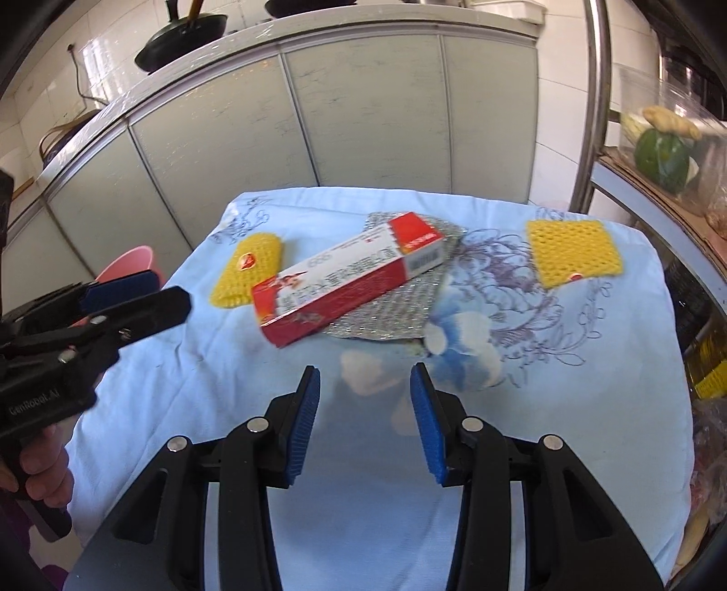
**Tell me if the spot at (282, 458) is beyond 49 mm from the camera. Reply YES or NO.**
YES.

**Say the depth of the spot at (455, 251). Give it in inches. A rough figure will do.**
Depth: 9 in.

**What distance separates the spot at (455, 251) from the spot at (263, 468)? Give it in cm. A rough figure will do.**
~20 cm

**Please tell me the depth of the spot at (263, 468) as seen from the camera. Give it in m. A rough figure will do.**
Around 0.06 m.

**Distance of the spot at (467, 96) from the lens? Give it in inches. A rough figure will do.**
23 in or so.

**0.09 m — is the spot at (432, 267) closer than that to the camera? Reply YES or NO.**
NO.

